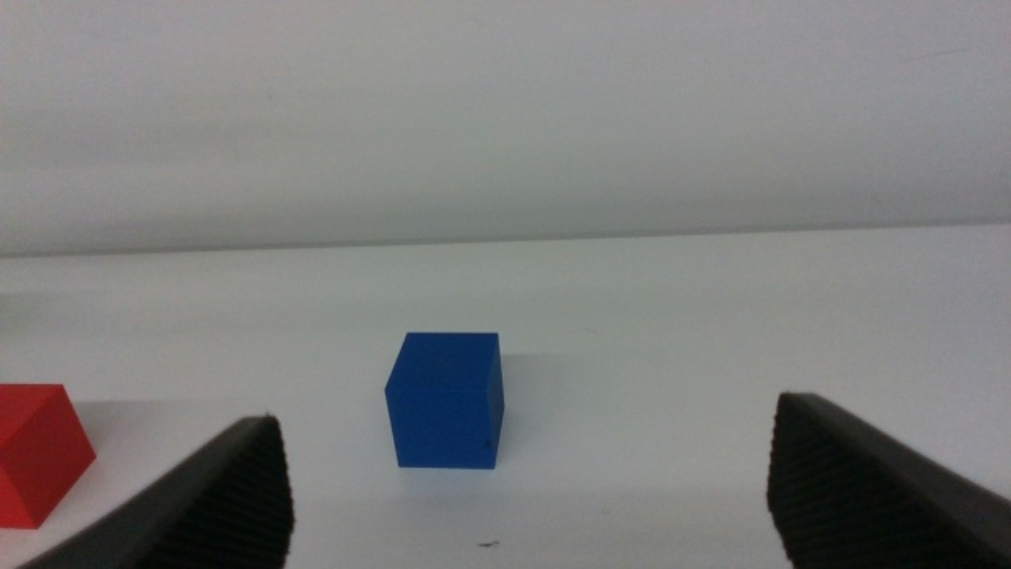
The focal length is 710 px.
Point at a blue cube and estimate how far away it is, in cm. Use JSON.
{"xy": [444, 386], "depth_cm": 34.3}
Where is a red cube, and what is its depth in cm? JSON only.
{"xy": [48, 455], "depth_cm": 35.4}
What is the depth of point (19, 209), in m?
0.659
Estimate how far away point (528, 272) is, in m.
0.544
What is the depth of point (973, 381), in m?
0.413
